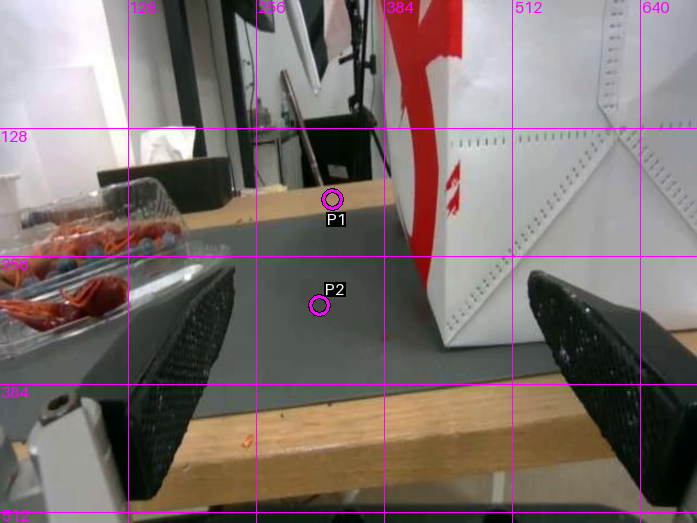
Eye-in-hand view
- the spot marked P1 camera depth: 68.3 cm
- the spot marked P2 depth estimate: 30.3 cm
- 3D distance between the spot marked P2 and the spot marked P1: 39.8 cm
